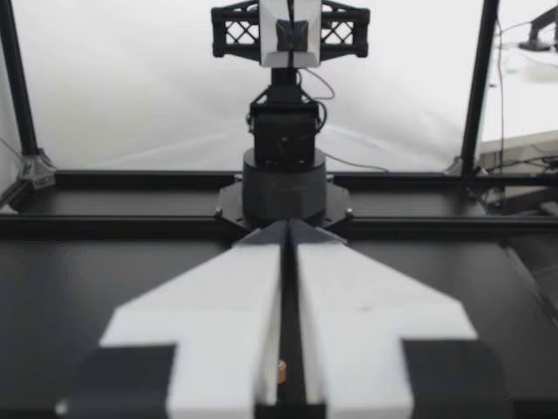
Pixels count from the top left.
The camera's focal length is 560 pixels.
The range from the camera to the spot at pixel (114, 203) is 88 centimetres.
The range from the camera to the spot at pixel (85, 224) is 78 centimetres.
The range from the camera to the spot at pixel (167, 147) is 99 centimetres.
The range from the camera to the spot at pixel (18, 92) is 88 centimetres.
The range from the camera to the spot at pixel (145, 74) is 93 centimetres.
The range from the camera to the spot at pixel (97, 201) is 88 centimetres.
